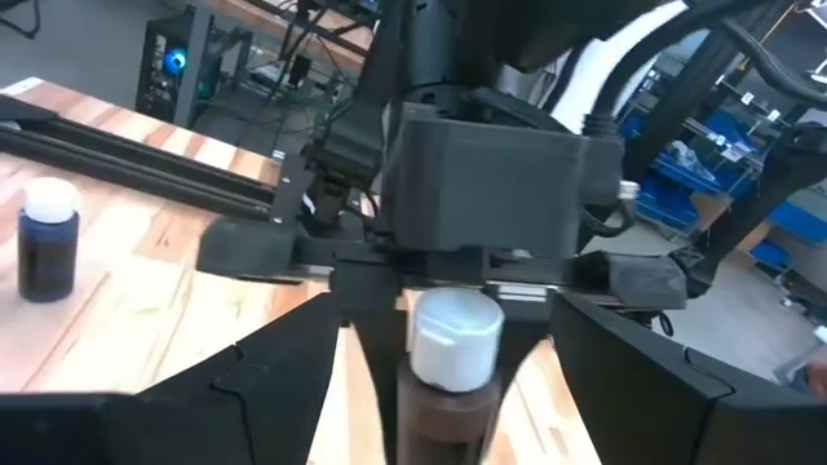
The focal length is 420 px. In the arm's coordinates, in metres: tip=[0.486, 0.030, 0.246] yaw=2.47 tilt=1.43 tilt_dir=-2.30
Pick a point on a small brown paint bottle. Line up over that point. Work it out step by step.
Small brown paint bottle: at (445, 401)
Spot straight below the gripper: (434, 342)
Gap right in the image ~ 0.010 m
Gap up in the image ~ -0.005 m
Image right, in the arm's axes = (cos(yaw), sin(yaw)) = (cos(2.47), sin(2.47)) = (-0.783, 0.622)
Image up, in the arm's axes = (-sin(yaw), cos(yaw)) = (-0.622, -0.783)
Move = gap right * image right + gap up * image up = 0.010 * (-0.783, 0.622) + (-0.005) * (-0.622, -0.783) = (-0.005, 0.010) m
Goal = tip + move = (0.486, 0.030) + (-0.005, 0.010) = (0.481, 0.040) m
Distance to move = sqrt((-0.005)**2 + 0.010**2) = 0.011 m
Lined up already (within 0.02 m)? 0.011 < 0.02, so yes
